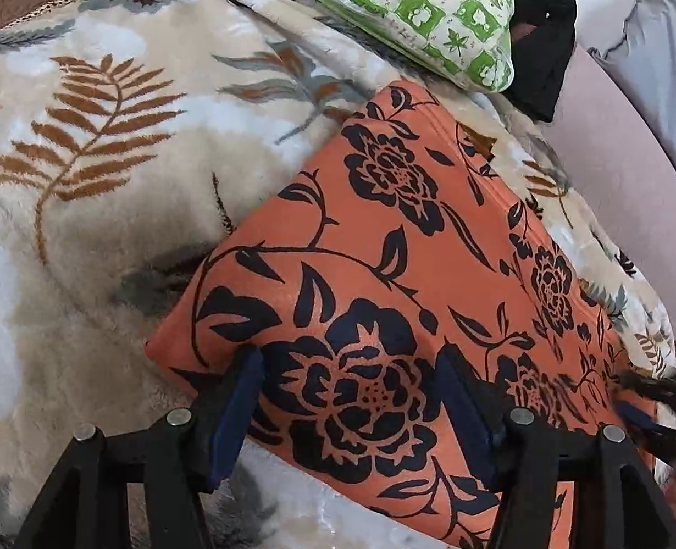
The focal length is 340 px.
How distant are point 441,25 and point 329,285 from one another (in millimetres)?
301

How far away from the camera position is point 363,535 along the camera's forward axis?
0.398ft

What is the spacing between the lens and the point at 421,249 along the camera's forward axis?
162 mm

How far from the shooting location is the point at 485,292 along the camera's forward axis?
0.176m

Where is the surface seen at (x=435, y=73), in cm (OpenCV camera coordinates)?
(12.0, -25.1, 35.4)

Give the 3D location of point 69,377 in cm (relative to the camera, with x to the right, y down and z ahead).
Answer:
(-10.5, 4.1, 9.6)

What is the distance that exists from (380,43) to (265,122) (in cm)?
23.4

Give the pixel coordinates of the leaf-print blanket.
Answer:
(46, 150)

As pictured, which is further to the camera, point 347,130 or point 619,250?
point 619,250

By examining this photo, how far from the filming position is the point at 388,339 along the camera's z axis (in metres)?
0.128

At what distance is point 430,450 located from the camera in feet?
0.389

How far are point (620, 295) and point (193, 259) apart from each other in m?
0.513

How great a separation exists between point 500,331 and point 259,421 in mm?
133

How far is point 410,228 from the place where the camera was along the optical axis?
16.4cm

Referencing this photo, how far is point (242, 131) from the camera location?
0.190m

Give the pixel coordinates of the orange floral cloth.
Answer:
(404, 238)

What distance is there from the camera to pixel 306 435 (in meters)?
0.112

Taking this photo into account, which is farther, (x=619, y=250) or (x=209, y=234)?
(x=619, y=250)

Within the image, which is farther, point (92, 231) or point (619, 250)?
point (619, 250)
